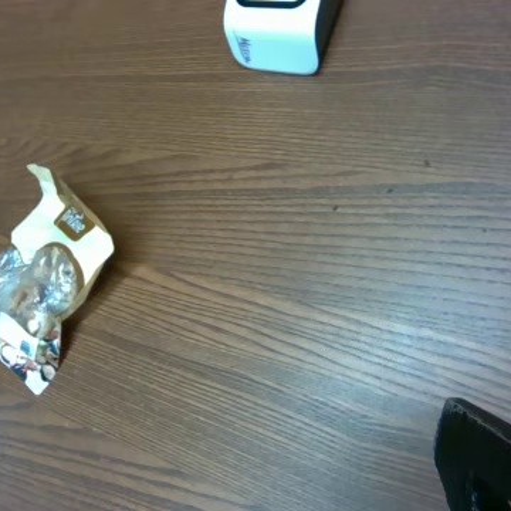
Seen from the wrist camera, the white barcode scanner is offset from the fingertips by 5.4 centimeters right.
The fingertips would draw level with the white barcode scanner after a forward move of 36.9 centimeters.
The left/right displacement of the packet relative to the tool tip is 19.5 centimeters left.
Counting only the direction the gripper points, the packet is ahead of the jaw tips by 32.6 centimeters.
